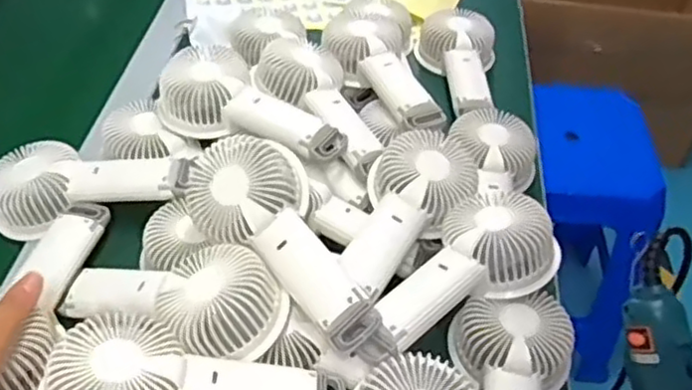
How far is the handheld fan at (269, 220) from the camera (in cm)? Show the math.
Edges: (190, 165), (377, 327)
Real size ≈ 17.8 cm
Apparent size = √((377 - 190)² + (327 - 165)²) = 247 px
Focal length ≈ 670 px
Distance = focal length · real size / apparent size = 670 · 17.8 / 247 = 48.3 cm
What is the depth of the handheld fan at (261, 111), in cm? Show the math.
Edges: (156, 103), (346, 138)
Real size ≈ 17.2 cm
Apparent size = √((346 - 156)² + (138 - 103)²) = 193 px
Distance = focal length · real size / apparent size = 670 · 17.2 / 193 = 59.7 cm
